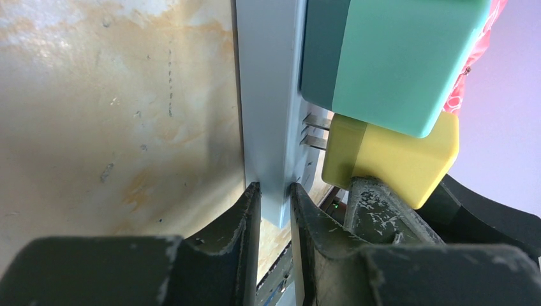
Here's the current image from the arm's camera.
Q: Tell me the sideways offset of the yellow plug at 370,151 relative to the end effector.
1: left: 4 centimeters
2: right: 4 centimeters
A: 2
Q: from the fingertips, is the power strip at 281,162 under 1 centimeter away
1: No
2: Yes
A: 1
